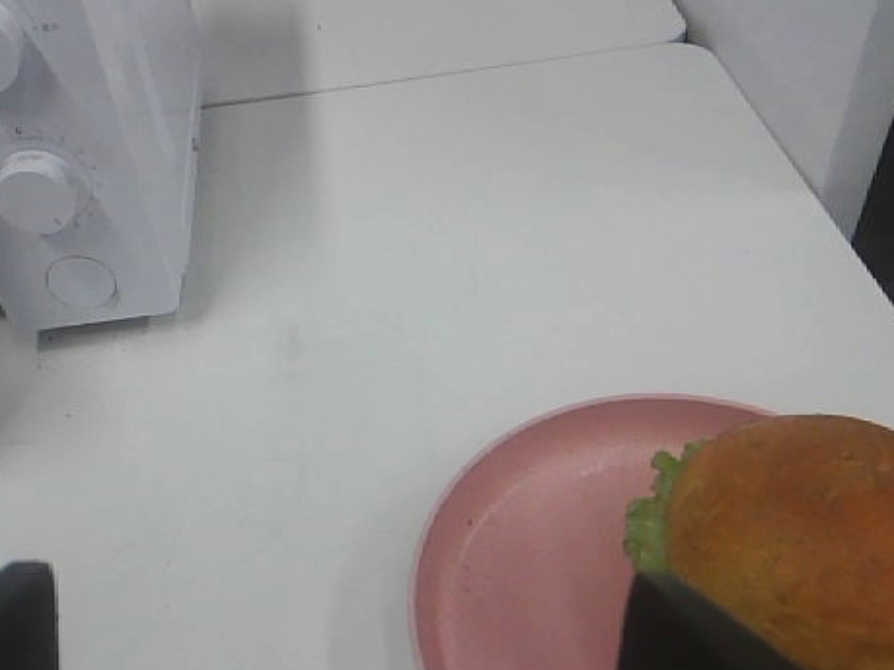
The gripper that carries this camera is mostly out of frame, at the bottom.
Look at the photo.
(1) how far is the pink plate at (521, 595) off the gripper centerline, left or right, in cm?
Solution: right 7.4 cm
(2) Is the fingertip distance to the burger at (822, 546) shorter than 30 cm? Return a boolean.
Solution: true
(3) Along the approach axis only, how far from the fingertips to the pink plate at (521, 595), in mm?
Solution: 230 mm
